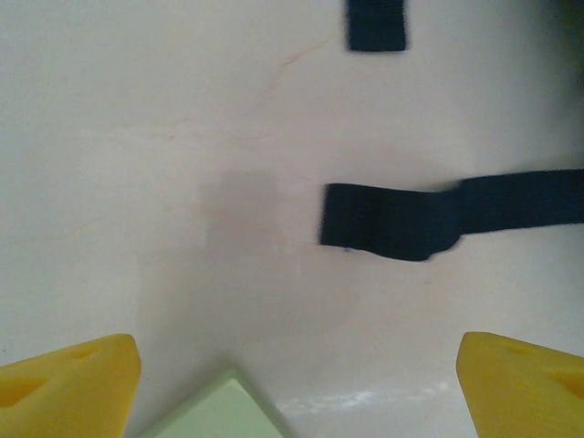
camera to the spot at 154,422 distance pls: 0.139 m.
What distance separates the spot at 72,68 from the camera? 0.128 m.
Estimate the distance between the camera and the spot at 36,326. 0.131 m.
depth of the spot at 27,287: 0.130 m.
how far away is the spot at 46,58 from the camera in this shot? 0.127 m.
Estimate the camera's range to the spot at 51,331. 0.132 m.
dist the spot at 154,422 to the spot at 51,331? 0.052 m.
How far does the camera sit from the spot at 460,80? 0.150 m.
